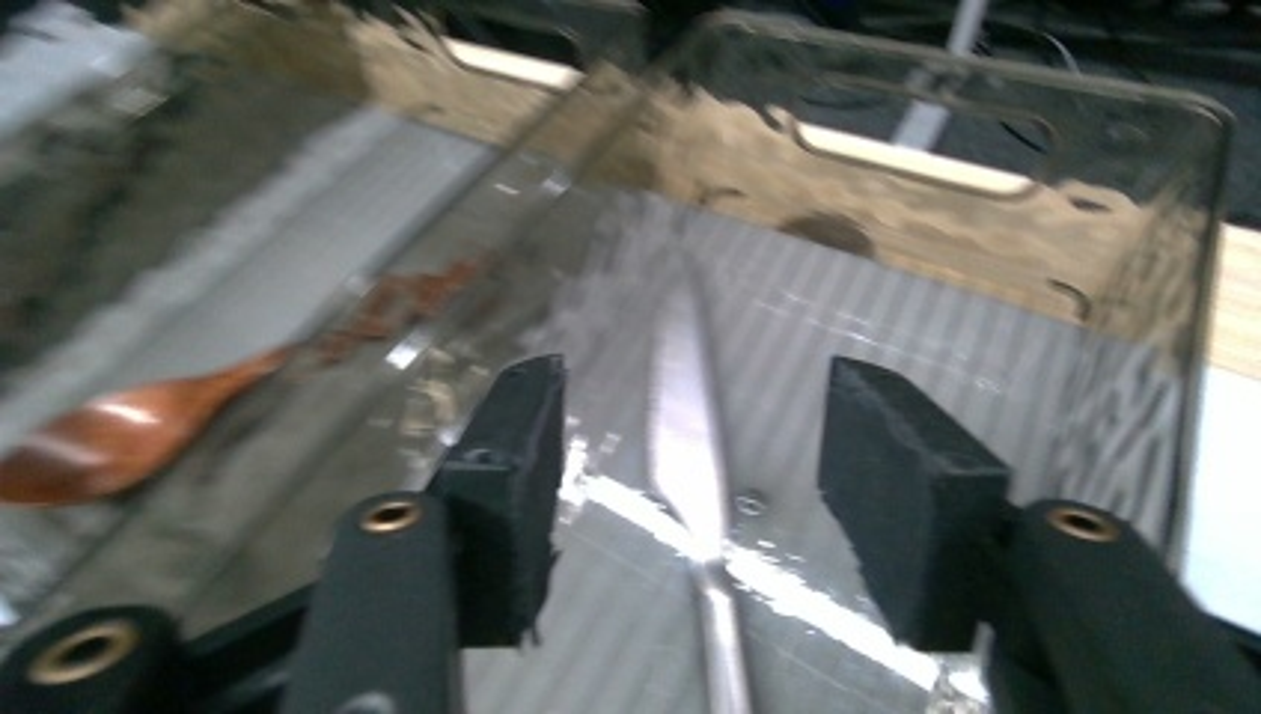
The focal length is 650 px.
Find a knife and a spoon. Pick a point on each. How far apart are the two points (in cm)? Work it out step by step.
Knife: pixel (685, 432), depth ≈ 21.2 cm
Spoon: pixel (99, 450), depth ≈ 22.0 cm
Offset across the image ≈ 20.0 cm
Depth offset = 22.0 − 21.2 = 0.8 cm
Distance = √(offset across the image² + depth offset²) = √(20.0² + 0.8²) = 20.0 cm
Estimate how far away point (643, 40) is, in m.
0.23
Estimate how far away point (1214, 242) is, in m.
0.15
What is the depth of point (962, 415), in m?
0.21
